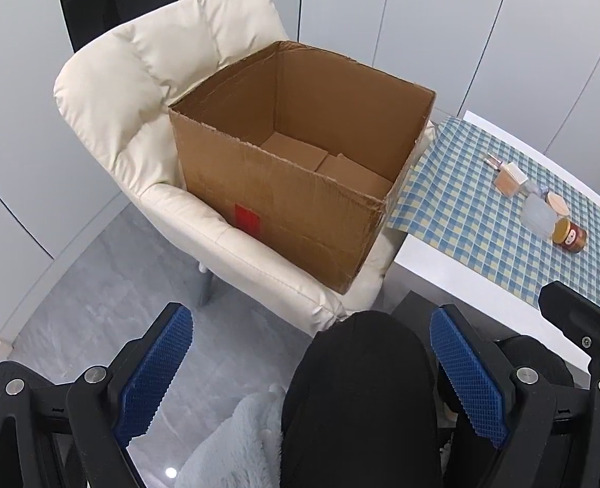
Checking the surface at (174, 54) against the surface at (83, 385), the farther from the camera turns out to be the surface at (174, 54).
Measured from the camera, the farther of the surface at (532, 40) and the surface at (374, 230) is the surface at (532, 40).
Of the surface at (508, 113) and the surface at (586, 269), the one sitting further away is the surface at (508, 113).
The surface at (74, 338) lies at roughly 31.4 inches from the camera.
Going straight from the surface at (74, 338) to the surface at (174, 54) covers 33.7 inches.
